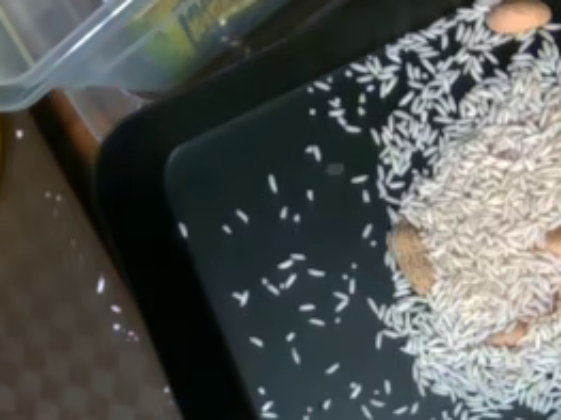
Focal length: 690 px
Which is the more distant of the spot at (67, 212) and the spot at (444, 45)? The spot at (67, 212)
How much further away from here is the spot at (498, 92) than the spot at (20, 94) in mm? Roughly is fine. 55 millimetres
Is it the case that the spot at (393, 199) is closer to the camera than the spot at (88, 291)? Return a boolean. True
